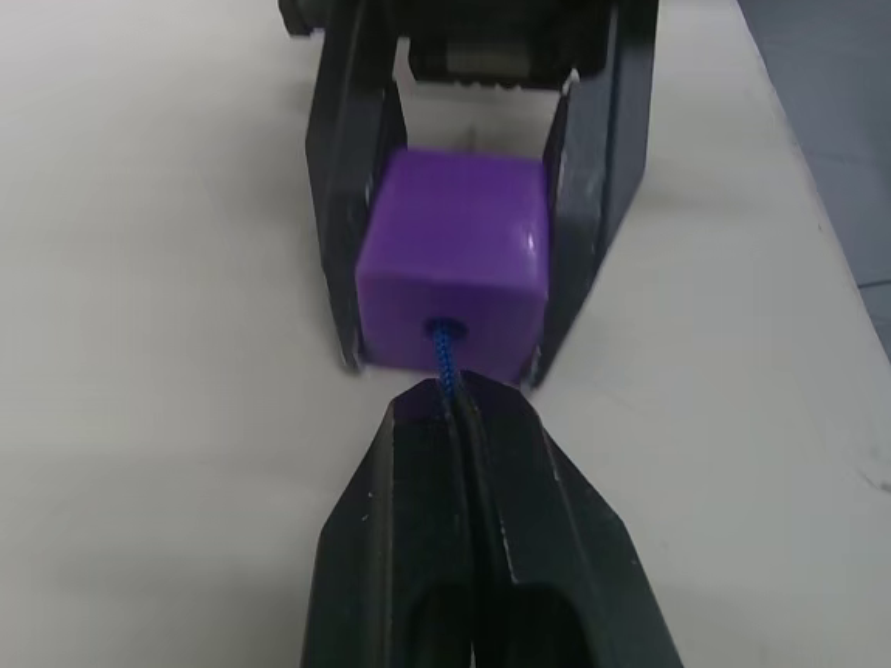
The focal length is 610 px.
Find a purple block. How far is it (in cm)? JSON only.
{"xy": [454, 244], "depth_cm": 10.0}
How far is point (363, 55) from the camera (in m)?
0.11
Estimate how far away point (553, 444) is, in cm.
7.3
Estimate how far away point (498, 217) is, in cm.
10.1
